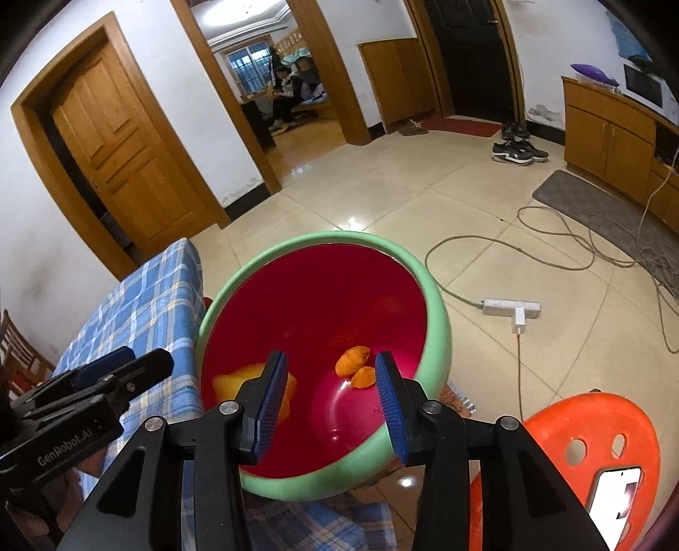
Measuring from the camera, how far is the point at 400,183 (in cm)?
134.8

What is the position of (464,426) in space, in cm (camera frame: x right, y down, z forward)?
(4.0, 4.2, 6.6)

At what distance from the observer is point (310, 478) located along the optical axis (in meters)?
0.115

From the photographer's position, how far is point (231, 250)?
149.5 centimetres

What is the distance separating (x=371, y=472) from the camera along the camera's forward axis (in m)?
0.112

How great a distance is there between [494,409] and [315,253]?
22.91 inches

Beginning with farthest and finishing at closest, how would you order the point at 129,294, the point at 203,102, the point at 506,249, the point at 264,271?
the point at 203,102 > the point at 506,249 > the point at 129,294 > the point at 264,271

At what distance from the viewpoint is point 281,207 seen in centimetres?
164.6

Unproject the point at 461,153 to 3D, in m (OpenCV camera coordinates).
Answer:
(0.832, -0.893, 1.389)

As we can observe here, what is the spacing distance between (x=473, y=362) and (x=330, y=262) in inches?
21.81

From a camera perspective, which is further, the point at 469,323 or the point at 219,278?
the point at 219,278

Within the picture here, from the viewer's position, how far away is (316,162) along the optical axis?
79.57 inches

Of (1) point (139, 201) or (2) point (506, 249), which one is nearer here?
(2) point (506, 249)

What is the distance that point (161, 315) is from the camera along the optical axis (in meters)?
0.261

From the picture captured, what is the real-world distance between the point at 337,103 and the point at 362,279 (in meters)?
2.267

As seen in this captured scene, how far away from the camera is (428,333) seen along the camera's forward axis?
14.6 cm

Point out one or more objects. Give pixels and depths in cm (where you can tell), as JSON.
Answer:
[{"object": "phone", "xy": [615, 492]}, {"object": "basin", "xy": [437, 314], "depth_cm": 15.2}]

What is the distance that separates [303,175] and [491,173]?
4.495 feet
